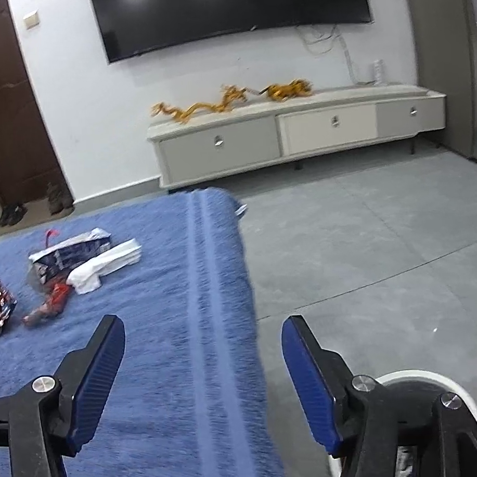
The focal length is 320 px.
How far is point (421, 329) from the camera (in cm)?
73.6
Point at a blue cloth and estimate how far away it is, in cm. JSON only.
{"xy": [178, 469], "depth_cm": 20.6}
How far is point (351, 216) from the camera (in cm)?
127.4
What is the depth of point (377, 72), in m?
1.613
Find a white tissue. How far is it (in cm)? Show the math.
Pixel: (85, 280)
Edge pixels: (73, 286), (139, 244)
Apparent size = sqrt((139 - 73)**2 + (286 - 244)**2) = 78 px
Physical size ~ 11.5 cm
Depth = focal length * physical size / apparent size = 320 * 11.5 / 78 = 47.2 cm
